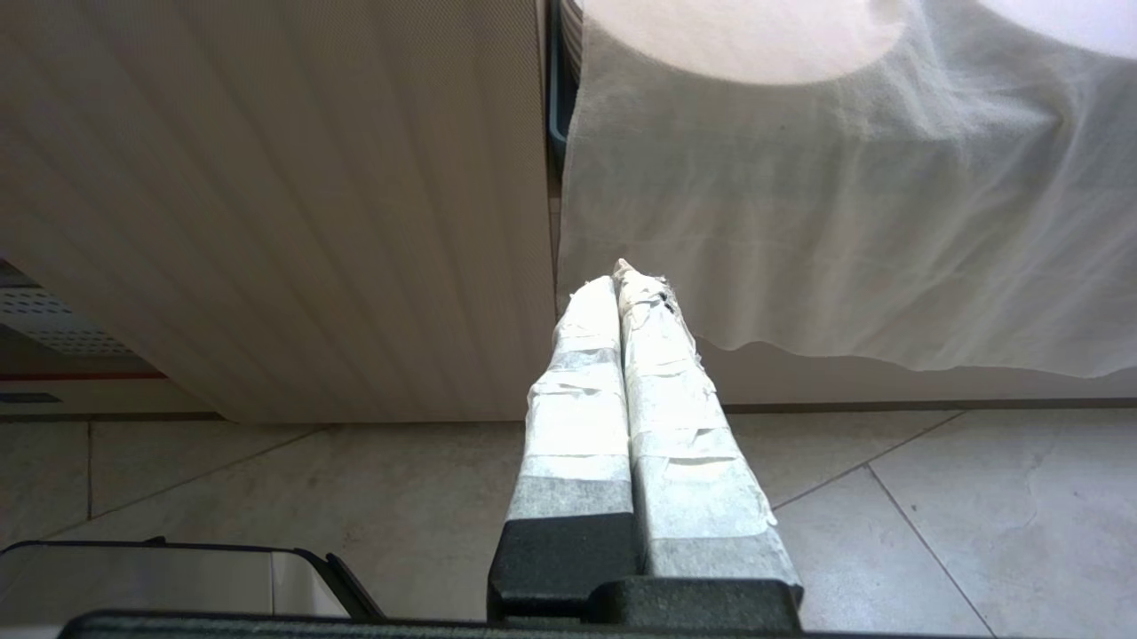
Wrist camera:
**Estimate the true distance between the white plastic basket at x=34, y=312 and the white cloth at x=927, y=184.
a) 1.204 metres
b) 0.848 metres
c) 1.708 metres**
b) 0.848 metres

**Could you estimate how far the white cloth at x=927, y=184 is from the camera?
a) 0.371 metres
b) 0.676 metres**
a) 0.371 metres

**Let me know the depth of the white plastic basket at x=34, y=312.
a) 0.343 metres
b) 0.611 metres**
b) 0.611 metres

